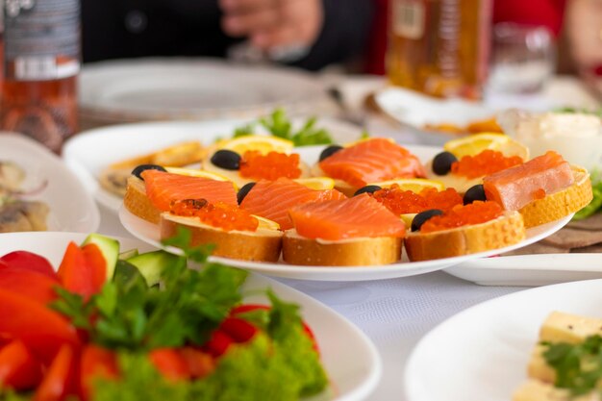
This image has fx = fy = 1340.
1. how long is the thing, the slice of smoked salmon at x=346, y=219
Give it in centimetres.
Estimated 5.9 cm.
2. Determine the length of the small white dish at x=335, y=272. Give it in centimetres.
Around 22.5 cm long.
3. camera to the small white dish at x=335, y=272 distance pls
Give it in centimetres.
Close to 67.7 cm.
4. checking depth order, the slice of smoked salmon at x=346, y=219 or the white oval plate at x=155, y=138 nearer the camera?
Should be the slice of smoked salmon.
